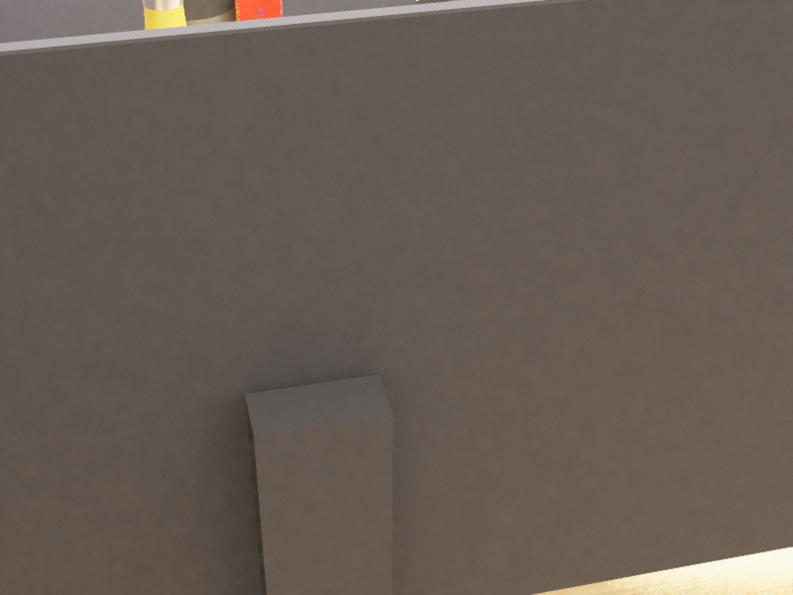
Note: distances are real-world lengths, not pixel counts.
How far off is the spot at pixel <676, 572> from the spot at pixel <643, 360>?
Roughly 29.5cm

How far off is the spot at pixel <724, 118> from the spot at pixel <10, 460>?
Roughly 30.8cm

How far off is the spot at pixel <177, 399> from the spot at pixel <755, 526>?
Roughly 30.7cm

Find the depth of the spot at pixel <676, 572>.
Roughly 81.1cm

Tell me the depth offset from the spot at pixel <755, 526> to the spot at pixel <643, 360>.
Roughly -8.7cm

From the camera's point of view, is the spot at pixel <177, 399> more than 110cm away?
No

